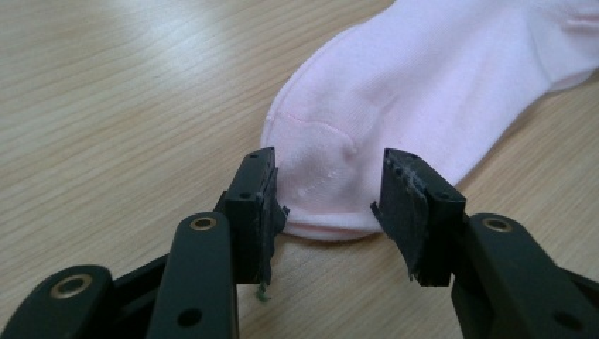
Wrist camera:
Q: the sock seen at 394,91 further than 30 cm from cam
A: No
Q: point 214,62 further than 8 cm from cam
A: Yes
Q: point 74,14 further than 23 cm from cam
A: No
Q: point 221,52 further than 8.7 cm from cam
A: Yes
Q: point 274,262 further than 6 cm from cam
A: Yes
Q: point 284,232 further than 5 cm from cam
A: Yes
